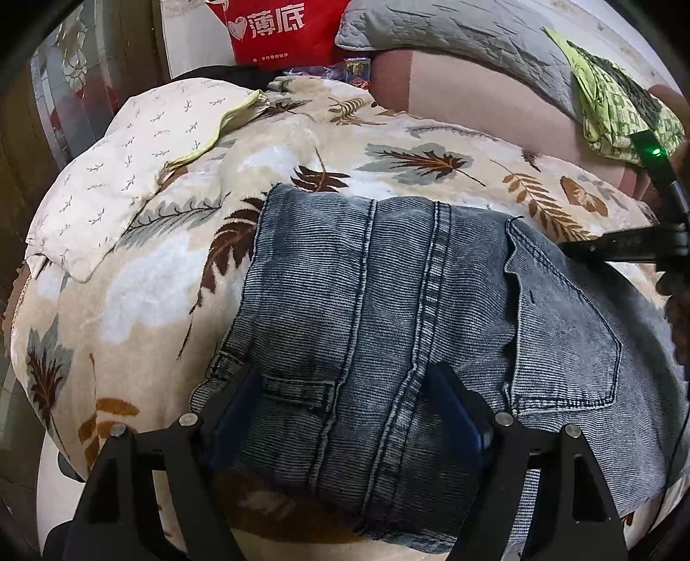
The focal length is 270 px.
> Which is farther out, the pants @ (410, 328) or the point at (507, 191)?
The point at (507, 191) is further away.
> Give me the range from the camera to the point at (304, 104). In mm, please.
The camera is 456mm from the point at (304, 104).
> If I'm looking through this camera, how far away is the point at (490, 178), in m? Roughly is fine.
Close to 0.29m.
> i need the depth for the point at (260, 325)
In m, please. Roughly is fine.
It's roughly 0.13m from the lens.
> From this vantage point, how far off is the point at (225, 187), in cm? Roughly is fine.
Somewhere near 21cm.
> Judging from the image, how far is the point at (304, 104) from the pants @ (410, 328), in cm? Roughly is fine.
Roughly 55cm.
